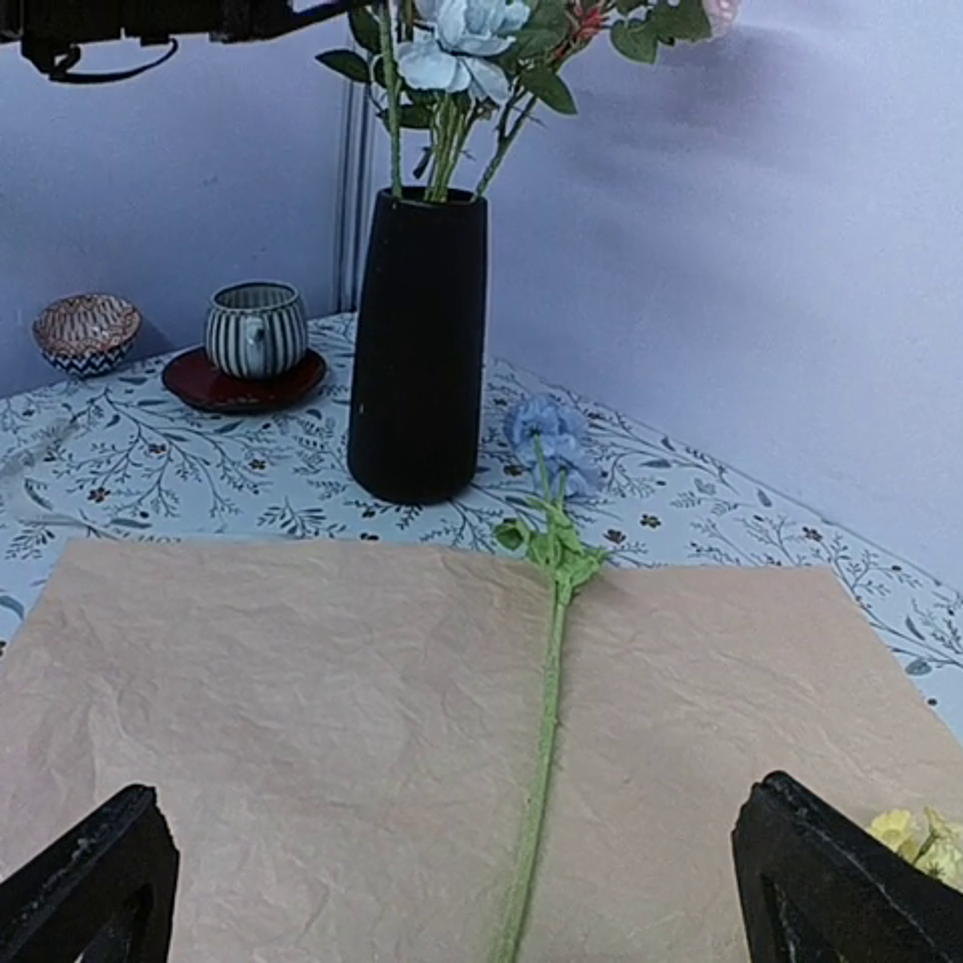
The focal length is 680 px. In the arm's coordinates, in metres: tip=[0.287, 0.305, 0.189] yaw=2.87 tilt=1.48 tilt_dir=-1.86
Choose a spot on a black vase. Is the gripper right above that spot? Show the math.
Black vase: at (418, 342)
Going straight down, the gripper lands: below the picture
Error right in the picture ≈ -0.012 m
Error up in the picture ≈ 0.360 m
Picture right, in the arm's axes = (cos(yaw), sin(yaw)) = (cos(2.87), sin(2.87)) = (-0.963, 0.268)
Picture up, in the arm's axes = (-sin(yaw), cos(yaw)) = (-0.268, -0.963)
Move = error right × picture right + error up × picture up = -0.012 × (-0.963, 0.268) + 0.360 × (-0.268, -0.963) = (-0.085, -0.350) m
Goal = tip + move = (0.287, 0.305) + (-0.085, -0.350) = (0.202, -0.045) m
Distance to move = √((-0.085)² + (-0.350)²) = 0.360 m
Lined up (within 0.02 m)? 0.360 ≥ 0.02, so no
